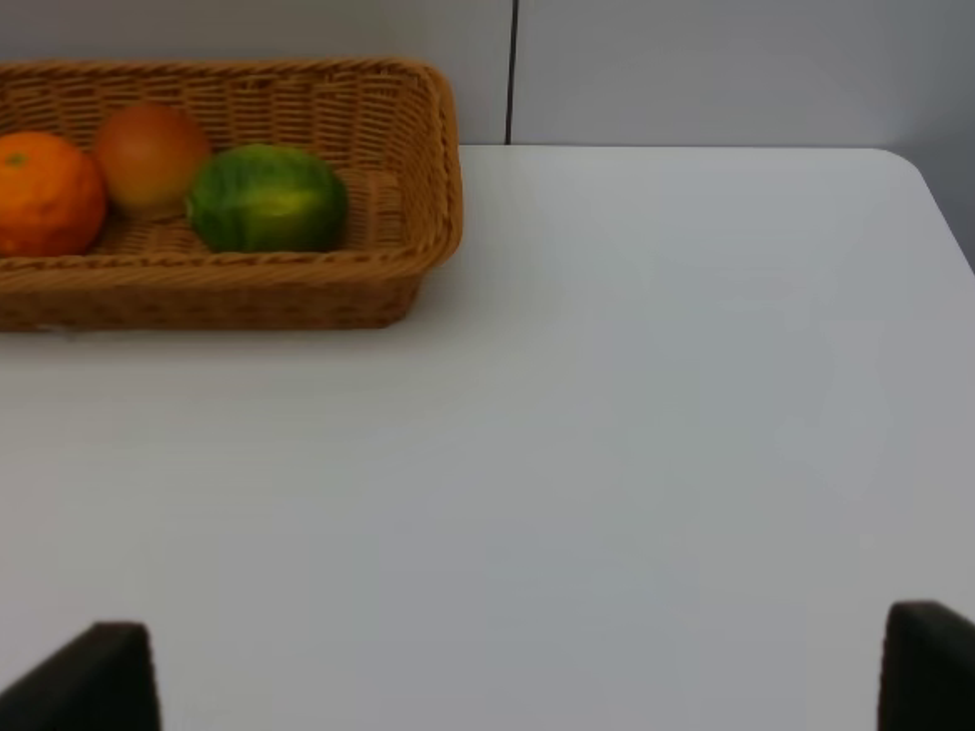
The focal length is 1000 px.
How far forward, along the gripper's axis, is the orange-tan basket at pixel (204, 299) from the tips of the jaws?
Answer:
392 mm
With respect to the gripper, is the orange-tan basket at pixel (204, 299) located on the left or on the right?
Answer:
Left
